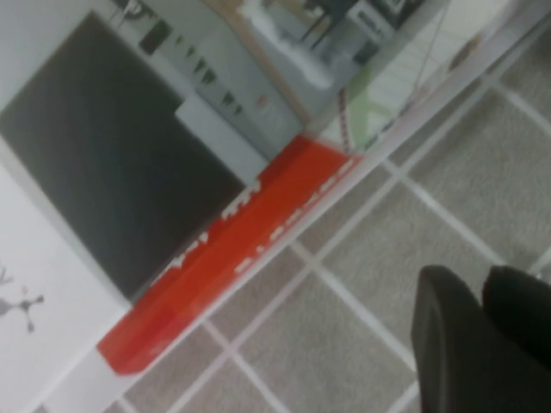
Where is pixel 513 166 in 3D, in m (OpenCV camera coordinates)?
(0.074, -0.014, 0.158)

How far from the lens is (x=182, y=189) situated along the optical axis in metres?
0.160

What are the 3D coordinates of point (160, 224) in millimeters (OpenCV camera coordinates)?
(-33, 4, 160)

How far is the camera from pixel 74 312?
0.537 feet

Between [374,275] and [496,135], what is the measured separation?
0.185ft

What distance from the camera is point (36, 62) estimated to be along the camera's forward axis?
0.578 feet

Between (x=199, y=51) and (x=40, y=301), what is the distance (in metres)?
0.094

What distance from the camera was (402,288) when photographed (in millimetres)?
161

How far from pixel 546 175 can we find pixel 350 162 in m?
0.057

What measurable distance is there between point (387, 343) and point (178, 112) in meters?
0.096

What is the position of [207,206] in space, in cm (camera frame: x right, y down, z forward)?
(-1.9, -0.2, 15.8)

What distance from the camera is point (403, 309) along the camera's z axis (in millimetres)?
160

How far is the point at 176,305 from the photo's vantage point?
161 mm

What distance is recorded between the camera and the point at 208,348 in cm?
17.2

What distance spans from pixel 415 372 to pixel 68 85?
0.143 m

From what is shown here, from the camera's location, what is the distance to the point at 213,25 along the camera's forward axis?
162mm

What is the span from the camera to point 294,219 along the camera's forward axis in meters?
0.162
